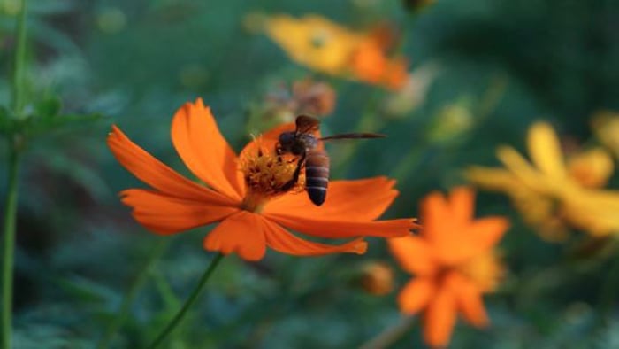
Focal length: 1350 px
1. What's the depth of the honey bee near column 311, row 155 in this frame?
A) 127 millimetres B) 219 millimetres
B
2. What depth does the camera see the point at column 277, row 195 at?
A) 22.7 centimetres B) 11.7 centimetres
A
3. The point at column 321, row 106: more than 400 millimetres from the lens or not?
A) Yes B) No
B
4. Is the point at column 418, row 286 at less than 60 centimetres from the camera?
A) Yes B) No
A
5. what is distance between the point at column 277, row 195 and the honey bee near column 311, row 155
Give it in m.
0.011 metres.
